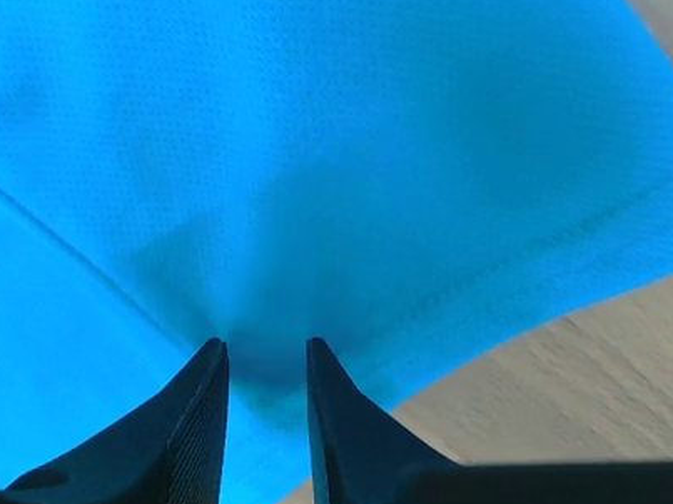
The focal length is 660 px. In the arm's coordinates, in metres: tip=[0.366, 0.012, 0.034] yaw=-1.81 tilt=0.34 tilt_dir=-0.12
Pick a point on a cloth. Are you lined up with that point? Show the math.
Cloth: at (91, 119)
Where the gripper would land: (269, 324)
Gap right in the image ≈ -0.035 m
Gap up in the image ≈ 0.051 m
Image right, in the arm's axes = (cos(yaw), sin(yaw)) = (cos(-1.81), sin(-1.81)) = (-0.237, -0.972)
Image up, in the arm's axes = (-sin(yaw), cos(yaw)) = (0.972, -0.237)
Move = gap right · image right + gap up · image up = -0.035 · (-0.237, -0.972) + 0.051 · (0.972, -0.237) = (0.058, 0.022) m
Goal = tip + move = (0.366, 0.012) + (0.058, 0.022) = (0.424, 0.034) m
Length of the move = √(0.058² + 0.022²) = 0.062 m
Lined up (within 0.02 m)? 0.062 ≥ 0.02, so no
